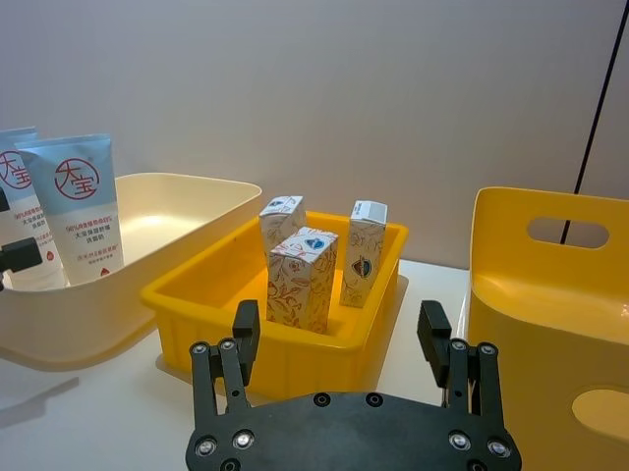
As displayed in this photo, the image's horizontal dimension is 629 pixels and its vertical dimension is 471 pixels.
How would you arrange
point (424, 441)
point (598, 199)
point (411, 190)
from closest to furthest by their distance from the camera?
point (424, 441) → point (598, 199) → point (411, 190)

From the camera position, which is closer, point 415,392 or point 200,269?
point 415,392

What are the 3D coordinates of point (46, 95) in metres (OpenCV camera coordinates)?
(-0.479, -0.249, 0.679)

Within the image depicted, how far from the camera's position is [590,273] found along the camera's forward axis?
429 mm

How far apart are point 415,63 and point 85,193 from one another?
37.7cm

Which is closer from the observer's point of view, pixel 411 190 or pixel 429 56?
pixel 429 56

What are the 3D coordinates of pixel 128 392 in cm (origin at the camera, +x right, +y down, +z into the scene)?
(-14.6, 12.3, 29.8)

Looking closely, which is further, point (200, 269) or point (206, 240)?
point (206, 240)

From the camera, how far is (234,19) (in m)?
0.503

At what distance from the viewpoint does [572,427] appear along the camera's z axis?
20.3 cm

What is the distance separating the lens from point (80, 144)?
1.158 feet

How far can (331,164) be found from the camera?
526 millimetres

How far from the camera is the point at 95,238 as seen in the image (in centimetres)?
37.2

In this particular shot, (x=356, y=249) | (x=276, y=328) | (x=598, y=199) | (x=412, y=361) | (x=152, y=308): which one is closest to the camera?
(x=276, y=328)

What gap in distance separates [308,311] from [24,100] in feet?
2.410

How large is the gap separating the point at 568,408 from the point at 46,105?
85.3cm

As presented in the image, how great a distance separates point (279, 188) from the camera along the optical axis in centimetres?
56.9

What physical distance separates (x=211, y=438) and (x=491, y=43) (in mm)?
456

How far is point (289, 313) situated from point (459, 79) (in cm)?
32.6

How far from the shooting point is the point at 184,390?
0.988ft

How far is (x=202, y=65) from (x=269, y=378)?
452 mm

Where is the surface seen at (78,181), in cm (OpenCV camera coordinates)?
(-21.9, -5.0, 35.3)

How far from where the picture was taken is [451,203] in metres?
0.487
